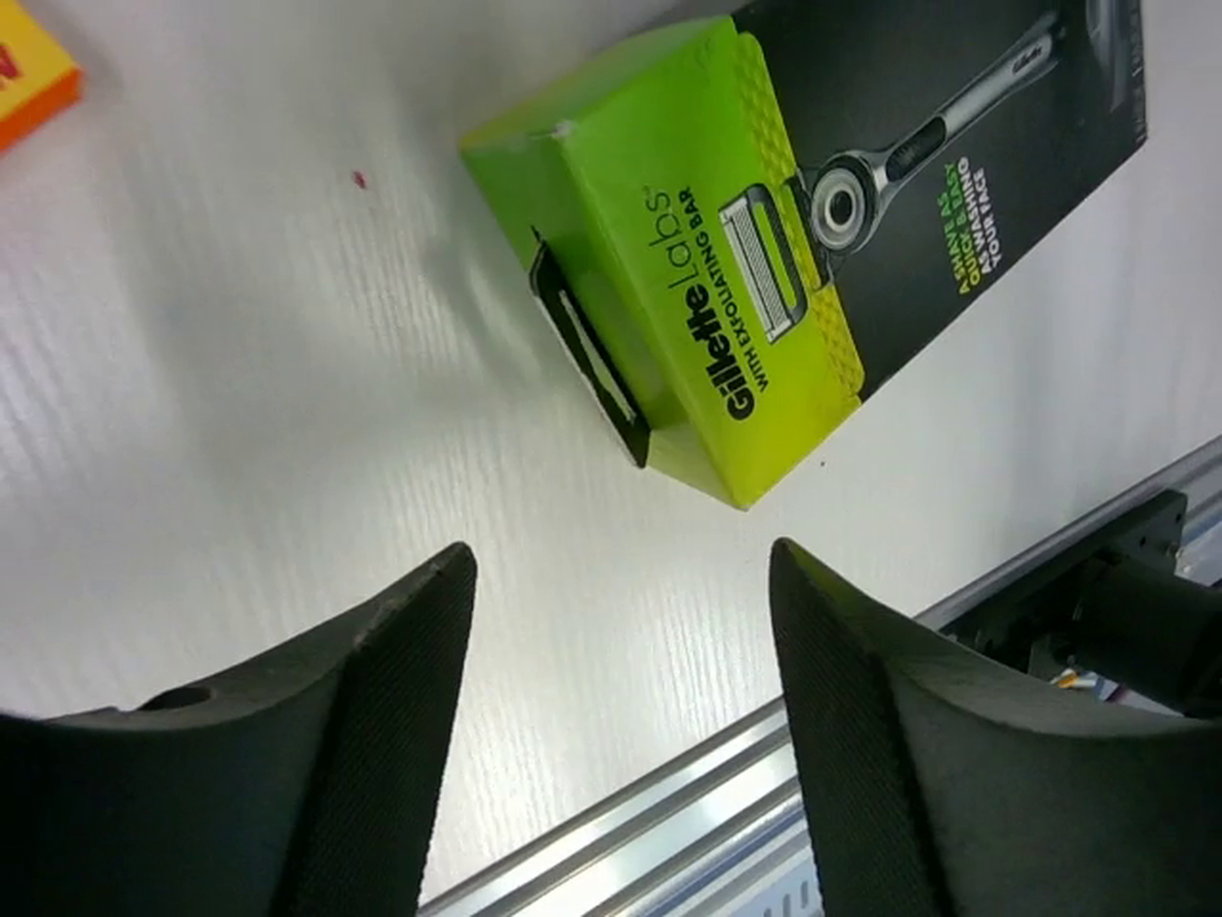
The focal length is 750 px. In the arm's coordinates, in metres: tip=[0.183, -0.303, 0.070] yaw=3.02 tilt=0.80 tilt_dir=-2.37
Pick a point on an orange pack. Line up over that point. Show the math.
Orange pack: pixel (41, 77)
Going straight down, the gripper lands at: (487, 475)
Gap right in the picture ≈ -0.081 m
Gap up in the picture ≈ 0.086 m
Picture right, in the arm's axes = (cos(yaw), sin(yaw)) = (cos(3.02), sin(3.02)) = (-0.993, 0.121)
Picture up, in the arm's axes = (-sin(yaw), cos(yaw)) = (-0.121, -0.993)
Move = gap right · picture right + gap up · picture up = -0.081 · (-0.993, 0.121) + 0.086 · (-0.121, -0.993) = (0.070, -0.095) m
Goal = tip + move = (0.183, -0.303) + (0.070, -0.095) = (0.253, -0.398) m
Distance to move = √(0.070² + (-0.095)²) = 0.118 m
Already lined up (within 0.02 m)? 0.118 ≥ 0.02, so no
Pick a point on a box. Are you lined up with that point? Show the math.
Box: pixel (749, 209)
Going straight down, the gripper lands at: (487, 475)
Gap right in the picture ≈ 0.039 m
Gap up in the picture ≈ 0.067 m
Picture right, in the arm's axes = (cos(yaw), sin(yaw)) = (cos(3.02), sin(3.02)) = (-0.993, 0.121)
Picture up, in the arm's axes = (-sin(yaw), cos(yaw)) = (-0.121, -0.993)
Move = gap right · picture right + gap up · picture up = 0.039 · (-0.993, 0.121) + 0.067 · (-0.121, -0.993) = (-0.047, -0.062) m
Goal = tip + move = (0.183, -0.303) + (-0.047, -0.062) = (0.136, -0.365) m
Distance to move = √((-0.047)² + (-0.062)²) = 0.078 m
Lined up (within 0.02 m)? 0.078 ≥ 0.02, so no
